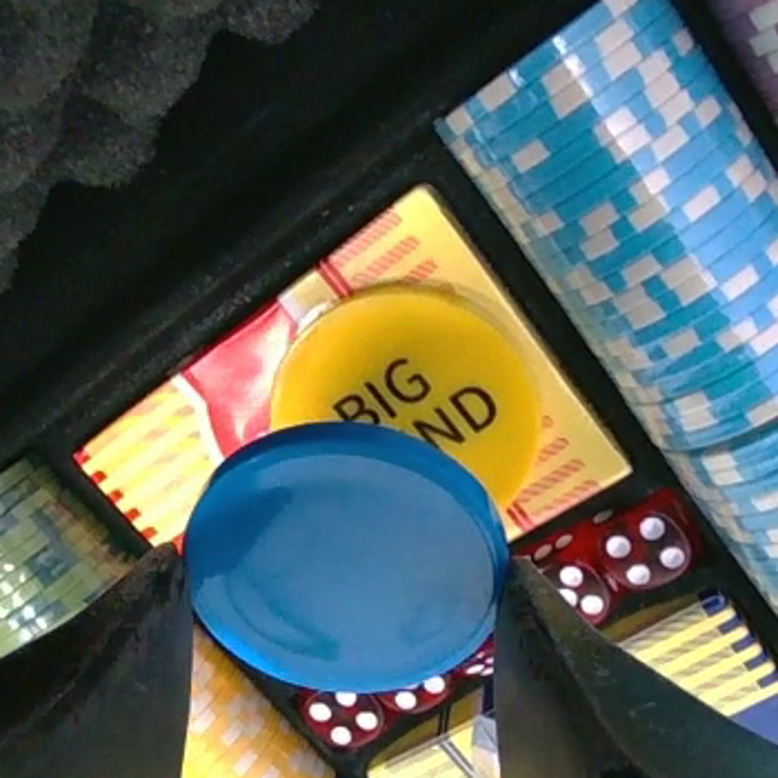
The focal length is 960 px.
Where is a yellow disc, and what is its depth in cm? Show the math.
Pixel: (405, 361)
Endpoints: (296, 337), (538, 420)
Span in pixels = √((538 - 296)² + (420 - 337)²) = 256 px
Actual span ≈ 4.6 cm
Distance = focal length × actual span / span in pixels = 960 × 4.6 / 256 = 17.2 cm
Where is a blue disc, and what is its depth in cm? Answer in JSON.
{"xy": [345, 539], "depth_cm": 14.0}
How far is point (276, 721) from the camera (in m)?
0.217
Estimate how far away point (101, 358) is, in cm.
17.0
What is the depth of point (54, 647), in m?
0.100
